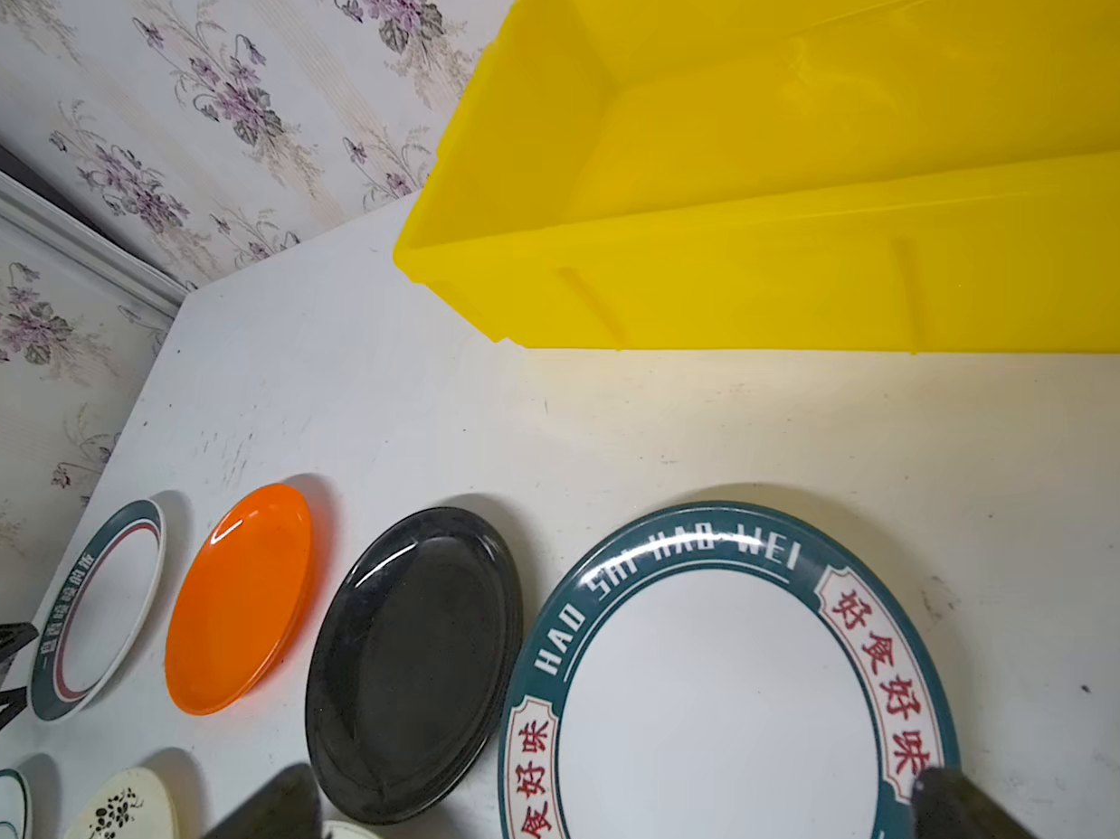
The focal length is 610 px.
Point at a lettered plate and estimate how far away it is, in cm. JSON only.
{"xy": [729, 712], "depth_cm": 23.9}
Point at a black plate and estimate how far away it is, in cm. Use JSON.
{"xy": [422, 626], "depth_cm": 33.8}
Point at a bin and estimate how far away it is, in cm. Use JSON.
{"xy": [820, 128], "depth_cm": 33.9}
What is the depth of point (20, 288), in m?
0.69
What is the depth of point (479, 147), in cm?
36.3
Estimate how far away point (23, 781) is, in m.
0.48
